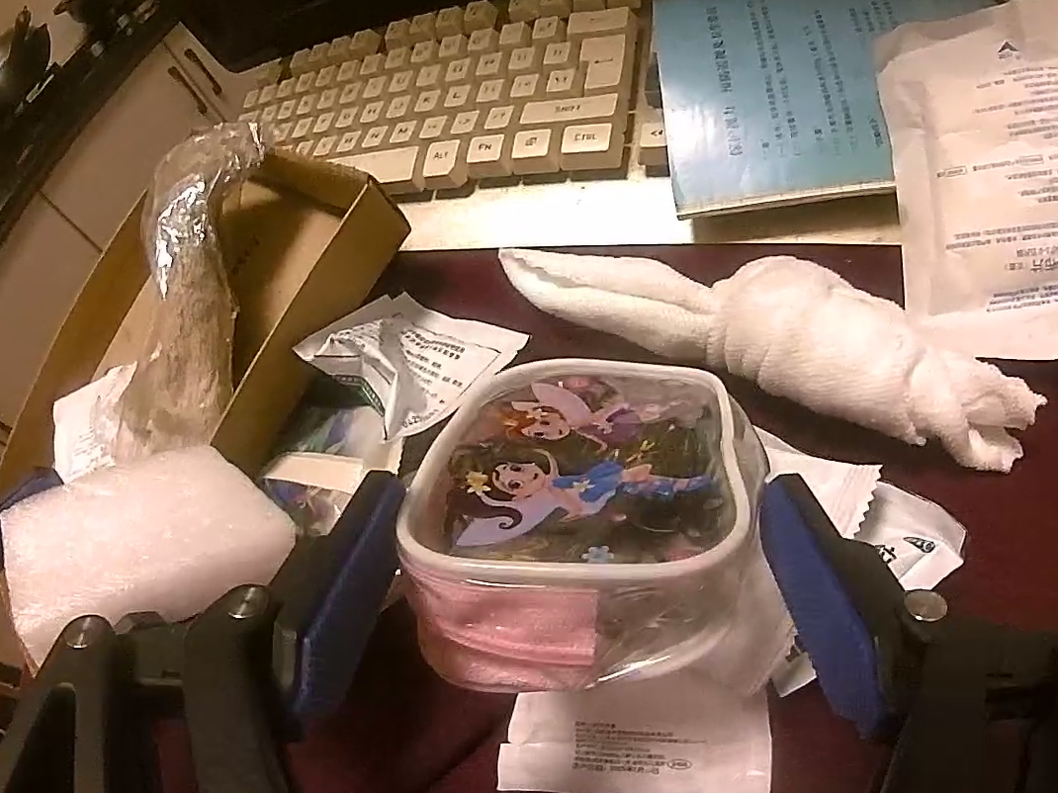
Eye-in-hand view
toward the keyboard located at 472,81, the camera-relative depth direction for the rolled white towel located at 798,338: farther
Vertical direction in the photo, the blue booklet to the rolled white towel located at 798,338: down.
Which way the rolled white towel located at 798,338 moves to reach the keyboard located at 472,81, left or right in the image: left.
Compared with the keyboard located at 472,81, the blue booklet sits to the right in the photo.
Vertical direction in the photo, the keyboard located at 472,81 to the rolled white towel located at 798,338: down.
